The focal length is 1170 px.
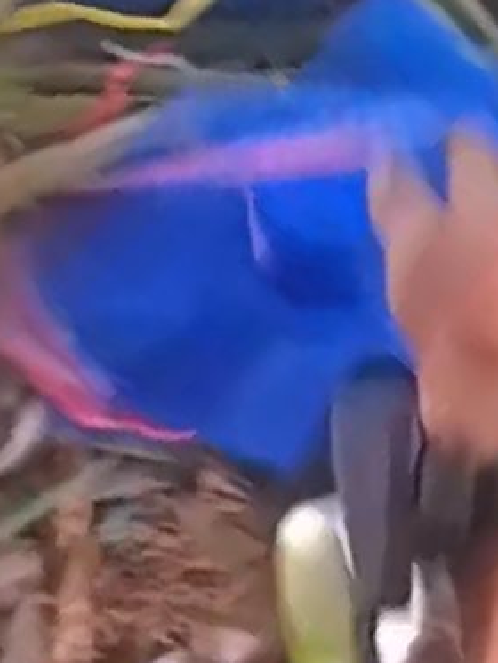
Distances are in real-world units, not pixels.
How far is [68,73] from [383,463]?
0.462 metres

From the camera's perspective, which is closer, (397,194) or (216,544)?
(397,194)

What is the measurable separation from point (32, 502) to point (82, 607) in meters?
0.064

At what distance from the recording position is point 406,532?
15.06 inches

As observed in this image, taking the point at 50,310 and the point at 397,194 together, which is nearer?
the point at 397,194

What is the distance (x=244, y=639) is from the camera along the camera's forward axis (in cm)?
66.8

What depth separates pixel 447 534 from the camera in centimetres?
38.0

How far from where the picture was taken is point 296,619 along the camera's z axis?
656 mm

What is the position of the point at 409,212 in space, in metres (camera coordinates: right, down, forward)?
(0.065, -0.048, 0.466)

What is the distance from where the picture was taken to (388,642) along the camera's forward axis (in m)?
0.656

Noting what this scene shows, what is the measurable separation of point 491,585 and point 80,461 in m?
0.352

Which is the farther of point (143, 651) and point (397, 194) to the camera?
point (143, 651)

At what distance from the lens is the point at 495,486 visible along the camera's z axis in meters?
0.383

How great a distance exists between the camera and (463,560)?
378mm

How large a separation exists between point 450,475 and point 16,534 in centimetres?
36.3

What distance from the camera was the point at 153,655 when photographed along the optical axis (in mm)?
665

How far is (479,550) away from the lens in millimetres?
375

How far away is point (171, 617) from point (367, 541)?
30.8 centimetres

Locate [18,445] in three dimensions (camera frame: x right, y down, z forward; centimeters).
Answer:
(-13.1, 6.4, 68.9)

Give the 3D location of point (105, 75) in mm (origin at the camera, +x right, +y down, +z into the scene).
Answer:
(-95, -169, 762)

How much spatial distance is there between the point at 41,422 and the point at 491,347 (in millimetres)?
350
